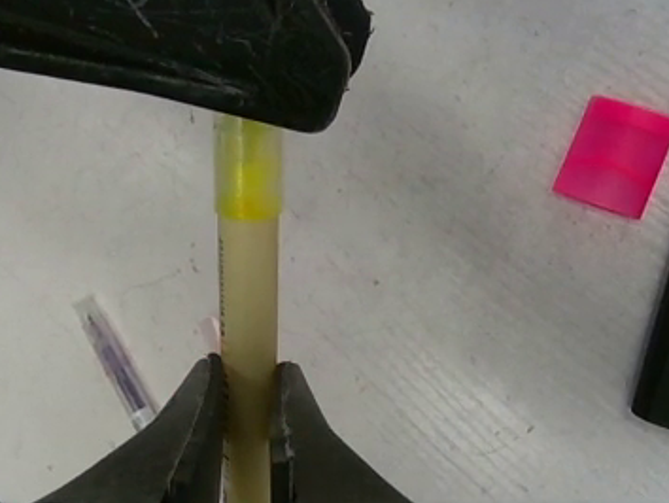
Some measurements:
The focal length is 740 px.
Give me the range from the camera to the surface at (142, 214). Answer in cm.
I'd say 30 cm.
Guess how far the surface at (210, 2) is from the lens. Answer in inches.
It's 4 in away.
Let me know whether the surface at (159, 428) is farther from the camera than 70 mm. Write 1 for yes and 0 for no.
1
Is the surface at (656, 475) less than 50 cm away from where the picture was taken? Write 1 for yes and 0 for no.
1
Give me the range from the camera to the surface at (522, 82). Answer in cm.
Estimated at 24 cm.
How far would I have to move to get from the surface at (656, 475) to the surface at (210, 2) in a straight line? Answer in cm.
It's about 20 cm.
